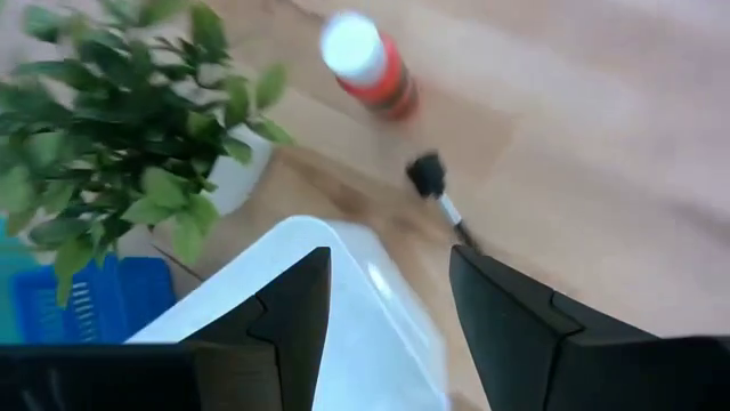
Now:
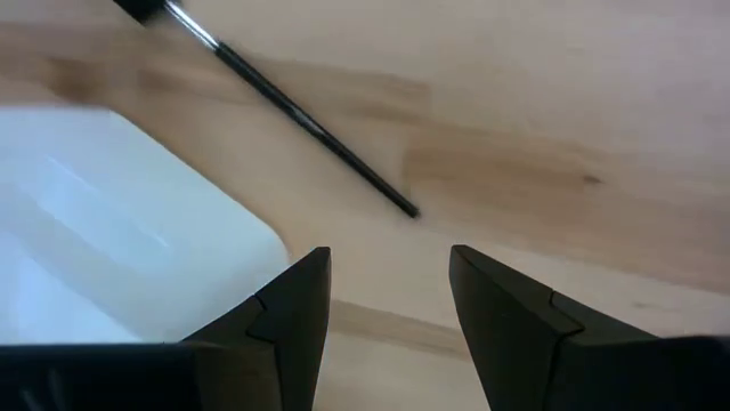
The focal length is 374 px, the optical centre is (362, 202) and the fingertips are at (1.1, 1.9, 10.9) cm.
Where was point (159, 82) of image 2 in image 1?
[406, 224]
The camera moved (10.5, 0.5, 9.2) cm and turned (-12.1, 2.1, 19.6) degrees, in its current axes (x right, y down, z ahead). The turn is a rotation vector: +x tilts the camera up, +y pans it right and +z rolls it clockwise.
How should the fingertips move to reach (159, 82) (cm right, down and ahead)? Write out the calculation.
In image 1: (406, 224)
Lens distortion: small
With the camera's turn undone = (406, 224) rotated by (12.1, -2.1, -19.6) degrees = (384, 132)
Shift in x = 384 - 159 = 225 px
Pixels from centre = 384 - 362 = 22 px
Depth = (focal length × move right - pixels from centre × move ahead) / shift = (374 × 10.5 - 22 × 9.2) / 225 = (3927 - 202.4) / 225 = 3724.6 / 225 = 16.6 cm
Right of the camera = (x - centre x) × depth / focal length = (159 - 362) × 16.6 / 374 = -9.0 cm
Down from the camera = (y - centre y) × depth / focal length = (82 - 202) × 16.6 / 374 = -5.3 cm
From the fingertips = (right, down, depth) - fingertips = (-9.0, -5.3, 16.6) - (1.1, 1.9, 10.9) = (-10.1, -7.2, 5.7) cm
Is that point where the fingertips would close? no
